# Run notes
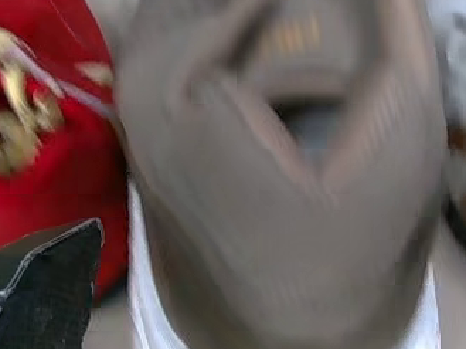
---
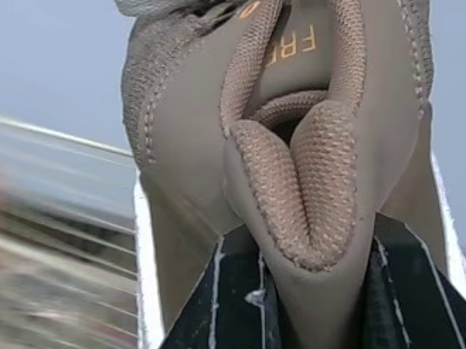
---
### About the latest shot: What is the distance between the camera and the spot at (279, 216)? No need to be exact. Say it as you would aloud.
three inches

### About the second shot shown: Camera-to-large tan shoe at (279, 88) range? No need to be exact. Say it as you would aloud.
four inches

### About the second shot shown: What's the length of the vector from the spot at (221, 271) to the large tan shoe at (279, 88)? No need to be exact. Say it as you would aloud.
two inches

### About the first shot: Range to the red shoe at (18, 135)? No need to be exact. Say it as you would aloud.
six inches

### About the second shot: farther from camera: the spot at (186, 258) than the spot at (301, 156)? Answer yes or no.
yes

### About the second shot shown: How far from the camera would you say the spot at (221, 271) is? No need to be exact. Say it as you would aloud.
three inches

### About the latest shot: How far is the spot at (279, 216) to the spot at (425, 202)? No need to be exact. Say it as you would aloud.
two inches

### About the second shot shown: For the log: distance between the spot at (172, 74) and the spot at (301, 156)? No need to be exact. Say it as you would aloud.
two inches

